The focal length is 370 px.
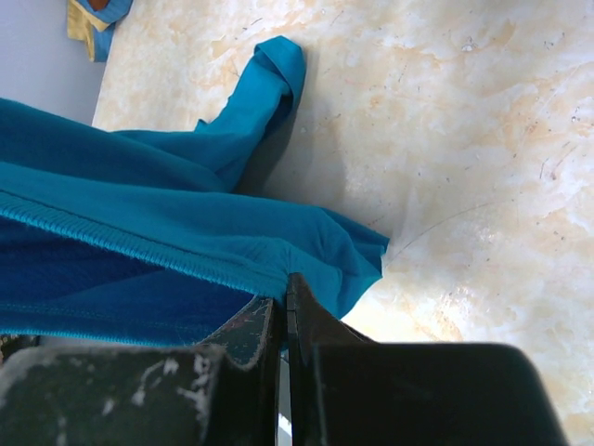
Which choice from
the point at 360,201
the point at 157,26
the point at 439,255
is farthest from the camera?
the point at 157,26

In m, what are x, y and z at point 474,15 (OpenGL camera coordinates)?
(0.148, 0.176, -0.300)

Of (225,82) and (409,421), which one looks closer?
(409,421)

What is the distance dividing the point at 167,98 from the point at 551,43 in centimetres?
48.9

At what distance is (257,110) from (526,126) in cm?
25.2

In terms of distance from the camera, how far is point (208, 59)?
0.505m

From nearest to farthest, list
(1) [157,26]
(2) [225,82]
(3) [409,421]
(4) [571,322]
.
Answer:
(3) [409,421] < (4) [571,322] < (2) [225,82] < (1) [157,26]

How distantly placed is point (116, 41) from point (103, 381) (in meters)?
0.798

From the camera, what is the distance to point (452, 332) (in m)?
0.295

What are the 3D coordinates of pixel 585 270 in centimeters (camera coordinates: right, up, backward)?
(19.8, -3.1, -24.7)

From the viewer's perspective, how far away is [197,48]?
1.708 feet

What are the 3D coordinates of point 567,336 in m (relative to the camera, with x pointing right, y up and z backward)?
(0.188, -0.077, -0.250)

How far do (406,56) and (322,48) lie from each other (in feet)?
0.323

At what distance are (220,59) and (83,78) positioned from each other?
40.4cm

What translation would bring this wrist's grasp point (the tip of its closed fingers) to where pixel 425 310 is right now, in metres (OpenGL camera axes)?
(0.113, -0.052, -0.159)

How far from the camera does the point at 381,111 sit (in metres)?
0.344

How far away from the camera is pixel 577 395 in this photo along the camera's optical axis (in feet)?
0.804

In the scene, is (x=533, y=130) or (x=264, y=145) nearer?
(x=533, y=130)

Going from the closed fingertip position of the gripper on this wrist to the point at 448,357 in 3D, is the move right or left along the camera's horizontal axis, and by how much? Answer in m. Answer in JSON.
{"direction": "right", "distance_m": 0.018}

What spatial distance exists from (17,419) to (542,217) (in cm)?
31.0

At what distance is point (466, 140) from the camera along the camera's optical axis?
0.297 m

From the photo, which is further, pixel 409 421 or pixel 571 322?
pixel 571 322

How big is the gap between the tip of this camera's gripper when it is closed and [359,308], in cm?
21.4

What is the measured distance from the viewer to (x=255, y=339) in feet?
0.261

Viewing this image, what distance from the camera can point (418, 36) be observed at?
0.327 m

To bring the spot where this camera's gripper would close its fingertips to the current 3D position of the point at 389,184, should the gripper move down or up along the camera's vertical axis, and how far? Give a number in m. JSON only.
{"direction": "up", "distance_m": 0.058}

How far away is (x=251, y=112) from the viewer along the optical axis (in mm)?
396
